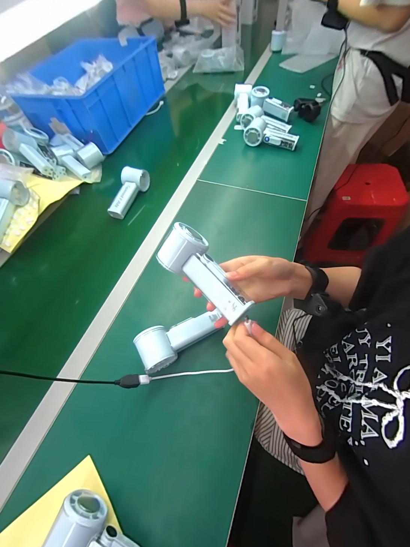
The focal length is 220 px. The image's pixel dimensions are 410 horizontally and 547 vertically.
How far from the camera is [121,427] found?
1.127 ft

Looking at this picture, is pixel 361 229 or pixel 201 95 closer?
pixel 201 95

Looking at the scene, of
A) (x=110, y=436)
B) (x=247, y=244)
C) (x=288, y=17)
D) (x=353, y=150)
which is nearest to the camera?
(x=110, y=436)

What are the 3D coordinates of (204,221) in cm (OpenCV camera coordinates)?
(-0.1, -12.8, 54.2)

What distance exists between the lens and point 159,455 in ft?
1.074

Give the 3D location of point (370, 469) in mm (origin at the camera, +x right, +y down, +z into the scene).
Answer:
(172, 204, 230)

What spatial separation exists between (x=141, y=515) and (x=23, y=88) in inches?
43.96

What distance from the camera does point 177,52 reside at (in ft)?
3.465

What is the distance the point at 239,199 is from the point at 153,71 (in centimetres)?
69.1

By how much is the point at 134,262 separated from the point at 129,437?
0.339 m

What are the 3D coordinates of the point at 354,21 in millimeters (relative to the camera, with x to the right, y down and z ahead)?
(416, -698, 613)

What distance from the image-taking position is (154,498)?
30.3 centimetres

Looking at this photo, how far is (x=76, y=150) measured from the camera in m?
0.686

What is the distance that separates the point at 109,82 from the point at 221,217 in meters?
0.564

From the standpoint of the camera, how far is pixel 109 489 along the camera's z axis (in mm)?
307

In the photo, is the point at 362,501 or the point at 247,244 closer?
the point at 362,501

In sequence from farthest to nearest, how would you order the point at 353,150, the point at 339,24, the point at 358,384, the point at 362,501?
the point at 353,150 → the point at 339,24 → the point at 358,384 → the point at 362,501

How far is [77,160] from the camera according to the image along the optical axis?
692mm

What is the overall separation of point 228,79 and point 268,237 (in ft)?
3.191

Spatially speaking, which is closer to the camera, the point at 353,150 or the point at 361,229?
the point at 353,150

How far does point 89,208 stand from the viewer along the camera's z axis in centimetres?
75.1

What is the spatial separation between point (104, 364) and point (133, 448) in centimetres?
13.4

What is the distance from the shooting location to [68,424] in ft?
1.132
